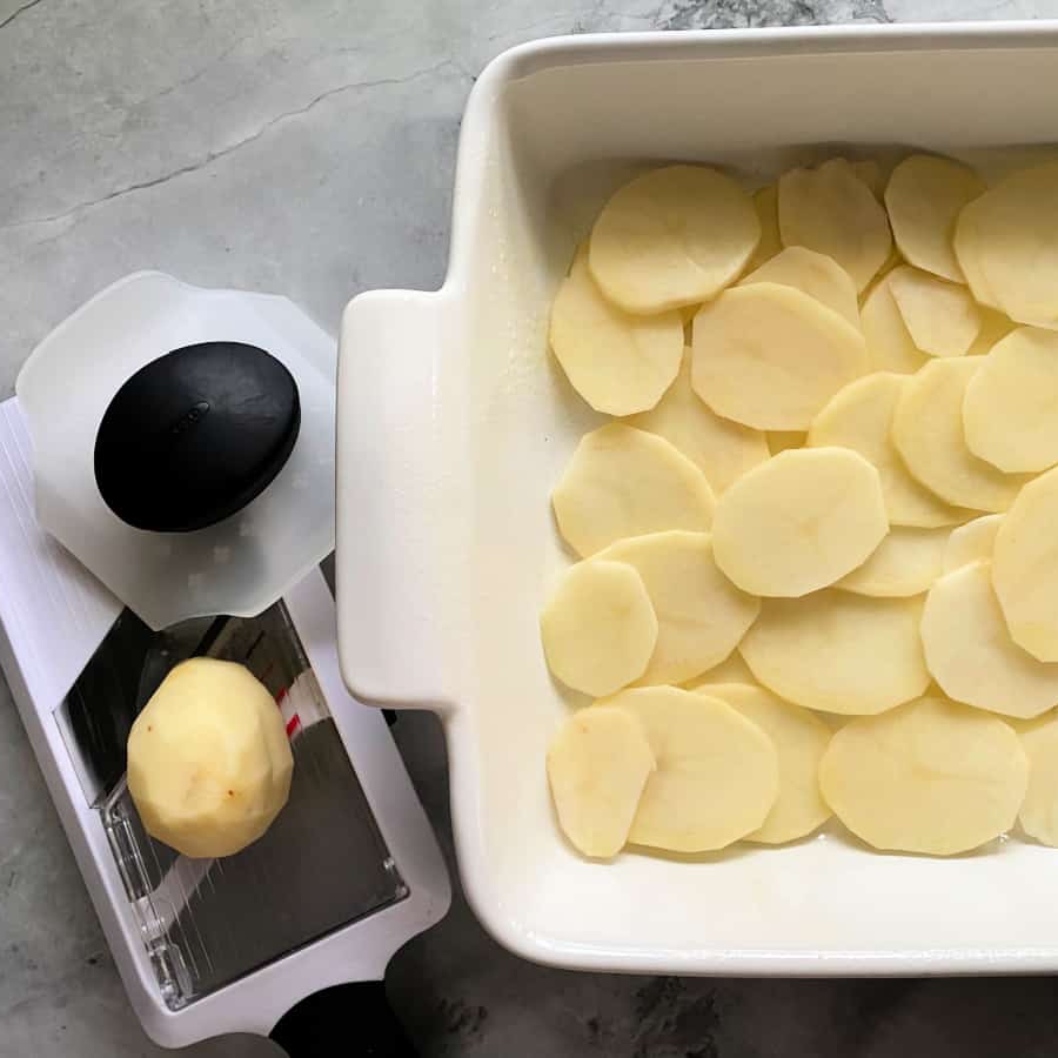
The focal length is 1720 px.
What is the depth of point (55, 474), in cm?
51.4
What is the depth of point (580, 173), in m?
0.49
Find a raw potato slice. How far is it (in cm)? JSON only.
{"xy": [925, 777], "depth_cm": 48.0}
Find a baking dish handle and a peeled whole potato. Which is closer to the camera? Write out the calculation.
Baking dish handle: at (392, 500), depth ~ 42.9 cm
Peeled whole potato: at (208, 759), depth ~ 48.1 cm
Depths: 42.9 < 48.1
Answer: baking dish handle
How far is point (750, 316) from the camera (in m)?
0.48
